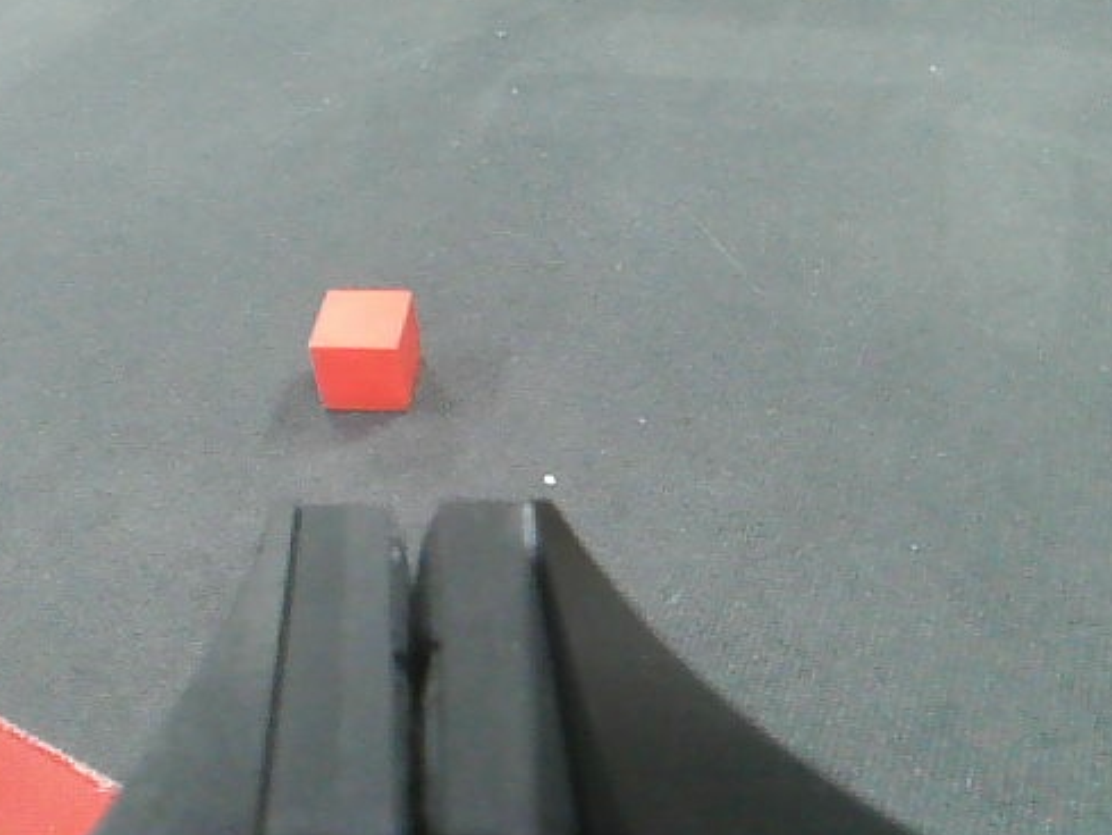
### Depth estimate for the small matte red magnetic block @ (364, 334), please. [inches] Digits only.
16.9

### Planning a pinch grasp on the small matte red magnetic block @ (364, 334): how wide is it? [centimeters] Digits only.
4.4

